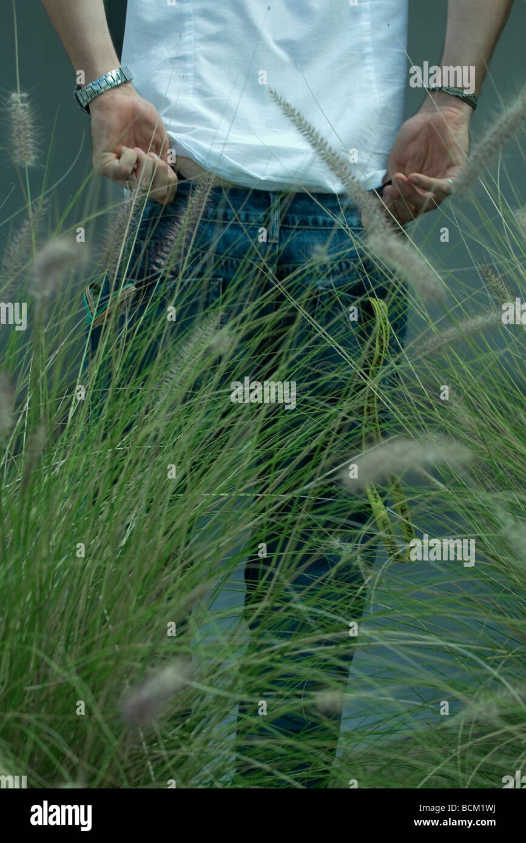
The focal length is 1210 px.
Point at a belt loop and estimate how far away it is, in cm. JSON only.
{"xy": [274, 218], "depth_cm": 149.5}
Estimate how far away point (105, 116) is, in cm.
146.1
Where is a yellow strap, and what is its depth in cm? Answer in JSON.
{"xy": [377, 434], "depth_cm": 141.3}
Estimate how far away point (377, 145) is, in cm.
156.2
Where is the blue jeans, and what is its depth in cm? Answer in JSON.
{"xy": [322, 374], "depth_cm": 155.9}
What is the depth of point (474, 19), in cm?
148.8
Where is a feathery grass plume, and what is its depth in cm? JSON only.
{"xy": [338, 167], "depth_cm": 130.7}
